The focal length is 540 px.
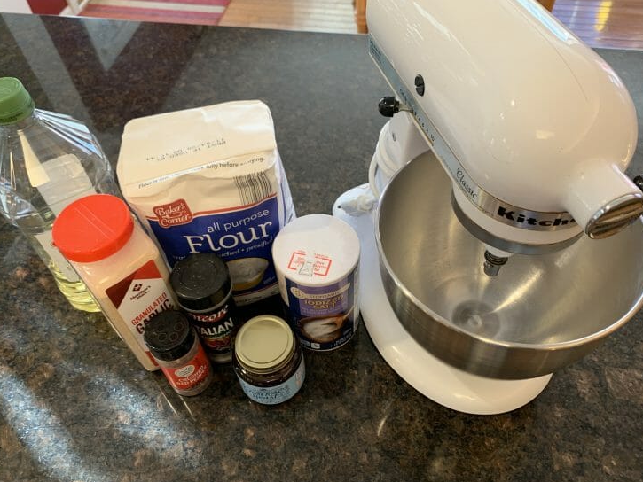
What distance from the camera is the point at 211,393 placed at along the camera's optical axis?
629mm

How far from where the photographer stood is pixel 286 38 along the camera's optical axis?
106cm

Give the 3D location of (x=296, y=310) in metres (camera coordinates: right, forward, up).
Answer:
(-0.03, 0.60, -0.08)

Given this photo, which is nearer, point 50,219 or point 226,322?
point 226,322

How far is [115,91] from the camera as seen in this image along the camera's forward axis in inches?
38.8

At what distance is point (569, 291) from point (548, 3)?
1.85m

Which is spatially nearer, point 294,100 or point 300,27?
point 294,100

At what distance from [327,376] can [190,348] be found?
6.6 inches

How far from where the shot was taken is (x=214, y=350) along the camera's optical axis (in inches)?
24.4

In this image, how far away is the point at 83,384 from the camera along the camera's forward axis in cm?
64

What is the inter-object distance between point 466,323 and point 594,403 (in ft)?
0.54

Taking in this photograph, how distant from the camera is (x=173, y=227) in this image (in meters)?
0.57

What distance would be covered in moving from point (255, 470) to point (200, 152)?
0.34 meters

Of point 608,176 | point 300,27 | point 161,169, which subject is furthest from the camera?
point 300,27

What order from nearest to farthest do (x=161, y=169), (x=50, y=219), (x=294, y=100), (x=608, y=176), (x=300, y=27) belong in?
(x=608, y=176), (x=161, y=169), (x=50, y=219), (x=294, y=100), (x=300, y=27)

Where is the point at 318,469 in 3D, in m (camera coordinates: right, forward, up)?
(0.00, 0.57, -0.24)

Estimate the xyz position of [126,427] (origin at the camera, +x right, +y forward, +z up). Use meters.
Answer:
(-0.22, 0.61, -0.21)

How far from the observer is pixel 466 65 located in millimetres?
419

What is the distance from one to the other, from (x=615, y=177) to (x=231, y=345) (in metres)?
0.42

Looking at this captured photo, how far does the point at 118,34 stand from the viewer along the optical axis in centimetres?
108

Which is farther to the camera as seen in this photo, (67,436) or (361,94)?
(361,94)

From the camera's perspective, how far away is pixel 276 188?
23.1 inches

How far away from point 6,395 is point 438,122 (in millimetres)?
575
